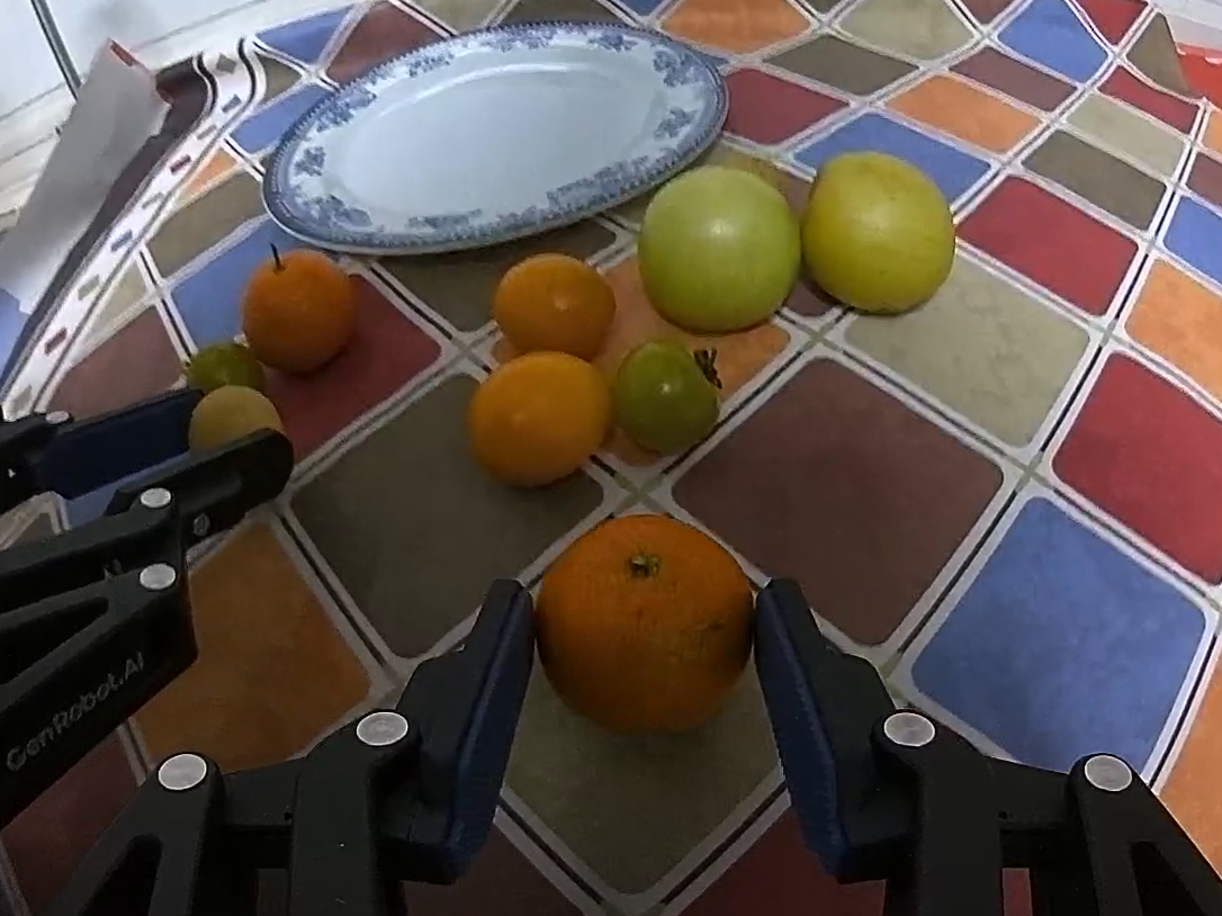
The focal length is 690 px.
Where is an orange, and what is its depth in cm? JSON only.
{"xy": [643, 613], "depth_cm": 10.8}
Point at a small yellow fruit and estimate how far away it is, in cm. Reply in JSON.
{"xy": [236, 411], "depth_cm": 15.8}
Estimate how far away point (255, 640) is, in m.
0.156
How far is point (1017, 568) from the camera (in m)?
0.156
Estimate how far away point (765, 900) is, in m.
0.114
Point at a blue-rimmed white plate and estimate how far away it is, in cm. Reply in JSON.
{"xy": [486, 136], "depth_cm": 29.9}
